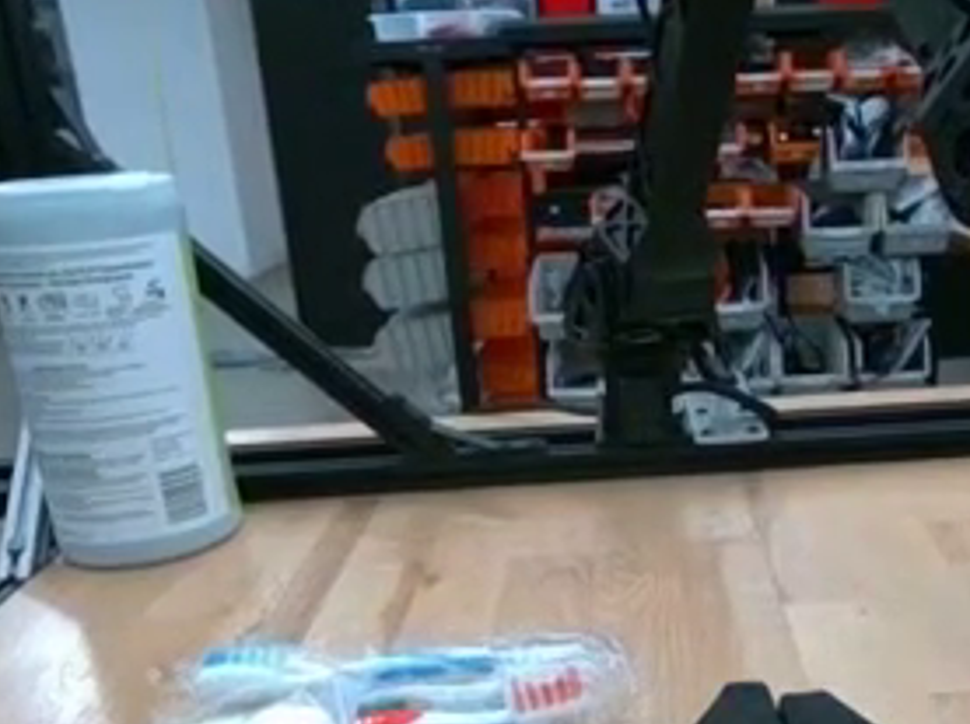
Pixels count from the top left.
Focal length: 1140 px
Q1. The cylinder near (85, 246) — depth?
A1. 582 millimetres

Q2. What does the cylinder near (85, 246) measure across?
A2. 97 millimetres

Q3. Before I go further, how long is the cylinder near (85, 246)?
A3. 209 millimetres

